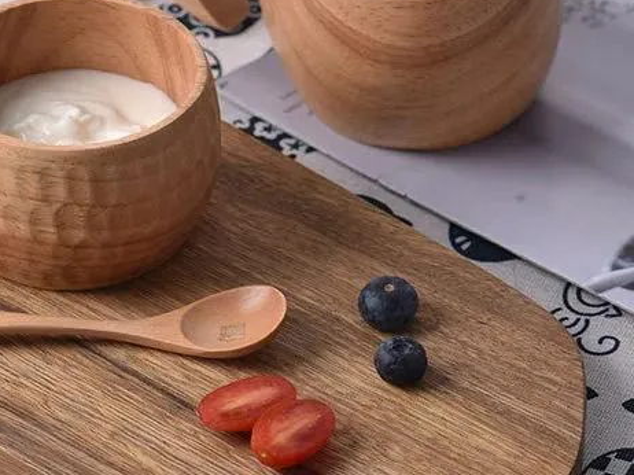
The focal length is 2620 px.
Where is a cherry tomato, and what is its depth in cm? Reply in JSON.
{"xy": [243, 402], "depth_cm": 79.2}
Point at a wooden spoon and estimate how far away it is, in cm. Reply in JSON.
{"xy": [157, 331], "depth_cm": 82.5}
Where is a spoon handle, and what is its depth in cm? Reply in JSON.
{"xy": [6, 327], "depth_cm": 82.5}
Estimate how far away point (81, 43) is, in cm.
87.7
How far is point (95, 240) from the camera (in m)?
0.82
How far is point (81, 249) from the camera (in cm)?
82.7
